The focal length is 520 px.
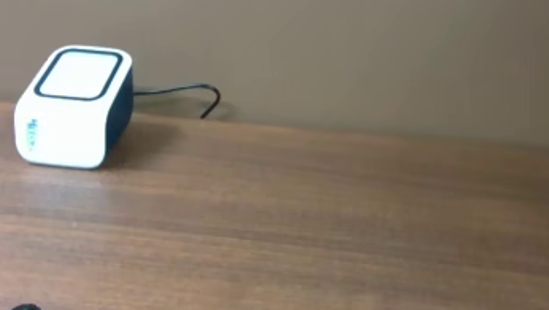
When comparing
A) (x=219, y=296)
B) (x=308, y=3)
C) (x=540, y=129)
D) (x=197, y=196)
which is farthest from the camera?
(x=540, y=129)

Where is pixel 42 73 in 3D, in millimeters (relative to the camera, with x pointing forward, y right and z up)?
(529, -235, 82)

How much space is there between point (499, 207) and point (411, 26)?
228mm

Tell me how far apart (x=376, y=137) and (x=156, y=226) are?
30.3 centimetres

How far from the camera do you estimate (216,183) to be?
0.503 m

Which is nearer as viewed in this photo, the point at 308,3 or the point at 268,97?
the point at 308,3

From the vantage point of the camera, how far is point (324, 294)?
0.374 metres

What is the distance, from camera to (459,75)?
1.994 ft

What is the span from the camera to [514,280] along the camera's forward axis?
40.1 cm

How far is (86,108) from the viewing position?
0.495 meters

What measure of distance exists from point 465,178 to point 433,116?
0.373ft

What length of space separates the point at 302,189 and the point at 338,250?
9.7 cm

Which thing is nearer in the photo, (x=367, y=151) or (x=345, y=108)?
(x=367, y=151)

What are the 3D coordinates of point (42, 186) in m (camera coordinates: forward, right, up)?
(0.481, -0.212, -0.029)

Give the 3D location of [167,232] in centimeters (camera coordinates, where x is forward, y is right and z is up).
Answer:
(43.0, -8.7, -6.4)

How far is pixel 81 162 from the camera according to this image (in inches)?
19.99

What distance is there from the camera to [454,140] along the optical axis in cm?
63.6

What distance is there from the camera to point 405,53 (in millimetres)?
601

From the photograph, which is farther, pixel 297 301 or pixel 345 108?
pixel 345 108

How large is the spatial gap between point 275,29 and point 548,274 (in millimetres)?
380

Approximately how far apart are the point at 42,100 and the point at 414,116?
420mm

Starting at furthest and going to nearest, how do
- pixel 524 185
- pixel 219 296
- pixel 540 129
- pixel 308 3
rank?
1. pixel 540 129
2. pixel 308 3
3. pixel 524 185
4. pixel 219 296

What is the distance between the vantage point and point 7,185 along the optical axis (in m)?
0.477
